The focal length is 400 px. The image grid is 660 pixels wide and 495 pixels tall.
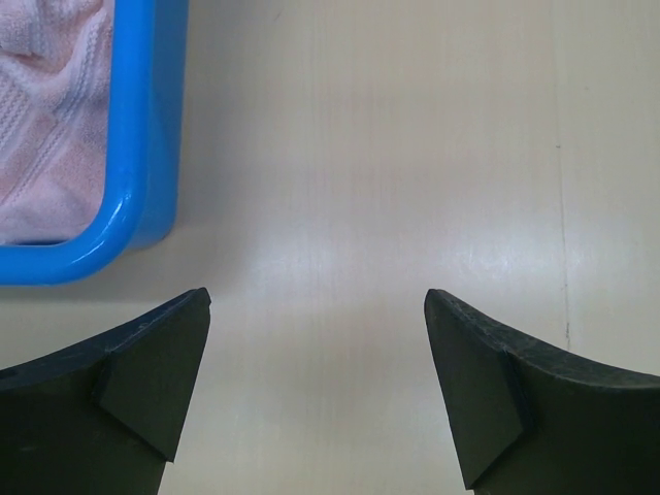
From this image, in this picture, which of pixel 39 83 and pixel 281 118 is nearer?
pixel 39 83

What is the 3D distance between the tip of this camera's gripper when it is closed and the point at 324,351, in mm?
150

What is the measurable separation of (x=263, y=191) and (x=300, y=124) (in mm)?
58

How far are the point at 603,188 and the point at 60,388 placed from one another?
348mm

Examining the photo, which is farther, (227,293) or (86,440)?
(227,293)

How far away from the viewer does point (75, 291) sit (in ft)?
0.963

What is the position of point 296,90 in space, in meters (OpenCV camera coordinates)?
(-0.028, -0.125, 0.307)

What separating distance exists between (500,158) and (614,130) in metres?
0.091

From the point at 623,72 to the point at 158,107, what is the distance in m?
0.340

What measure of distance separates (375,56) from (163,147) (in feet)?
0.570

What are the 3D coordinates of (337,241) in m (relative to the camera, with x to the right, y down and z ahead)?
(0.004, -0.008, 0.297)

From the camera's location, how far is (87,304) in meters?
0.293

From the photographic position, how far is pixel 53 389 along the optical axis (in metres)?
0.067

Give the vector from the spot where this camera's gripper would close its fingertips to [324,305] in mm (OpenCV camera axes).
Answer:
(0, 22, 143)

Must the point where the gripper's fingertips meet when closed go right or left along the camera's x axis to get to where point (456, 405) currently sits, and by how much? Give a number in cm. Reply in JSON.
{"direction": "right", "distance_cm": 4.2}

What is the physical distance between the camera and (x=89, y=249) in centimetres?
17.4

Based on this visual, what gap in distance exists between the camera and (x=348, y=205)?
11.78 inches

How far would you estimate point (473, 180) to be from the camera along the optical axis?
0.986 ft

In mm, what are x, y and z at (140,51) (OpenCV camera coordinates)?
(-88, -92, 182)

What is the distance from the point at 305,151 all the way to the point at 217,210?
0.262 feet

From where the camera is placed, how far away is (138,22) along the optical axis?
183 millimetres

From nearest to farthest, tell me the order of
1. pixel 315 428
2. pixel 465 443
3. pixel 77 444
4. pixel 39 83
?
1. pixel 77 444
2. pixel 465 443
3. pixel 39 83
4. pixel 315 428

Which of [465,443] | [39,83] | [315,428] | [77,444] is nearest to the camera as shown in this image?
[77,444]

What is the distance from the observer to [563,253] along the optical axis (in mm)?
295

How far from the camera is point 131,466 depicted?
0.093 m

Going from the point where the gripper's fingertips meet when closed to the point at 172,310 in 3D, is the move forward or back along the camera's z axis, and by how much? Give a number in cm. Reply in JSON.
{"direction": "back", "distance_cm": 3.1}

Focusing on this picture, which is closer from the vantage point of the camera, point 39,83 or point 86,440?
point 86,440
